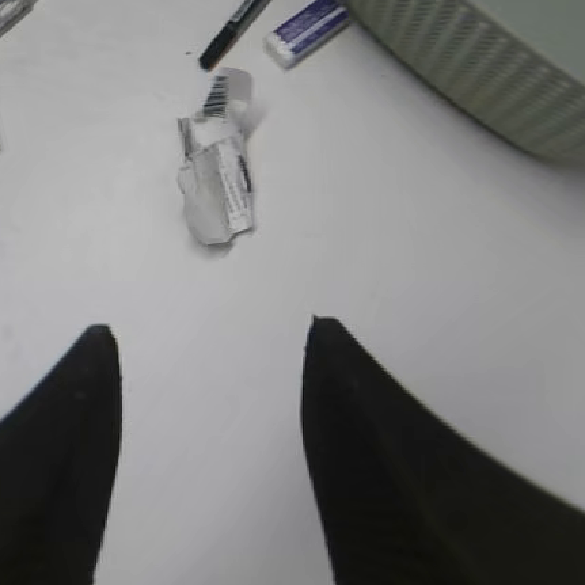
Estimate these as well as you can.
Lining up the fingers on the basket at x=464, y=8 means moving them 11.6 centimetres right and 4.1 centimetres up.
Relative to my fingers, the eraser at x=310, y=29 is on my right.
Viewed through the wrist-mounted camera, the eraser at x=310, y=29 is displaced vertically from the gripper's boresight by 2.2 centimetres up.
